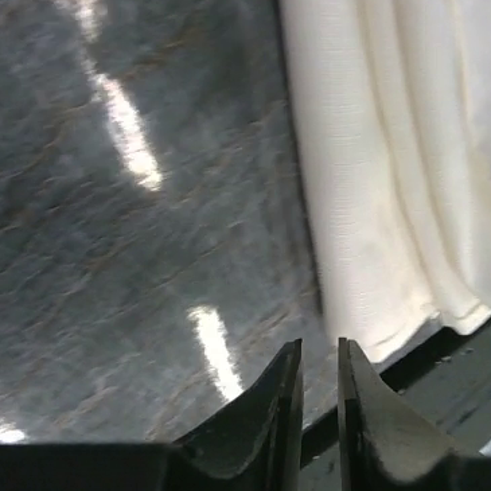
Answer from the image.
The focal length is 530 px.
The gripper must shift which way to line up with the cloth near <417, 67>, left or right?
right
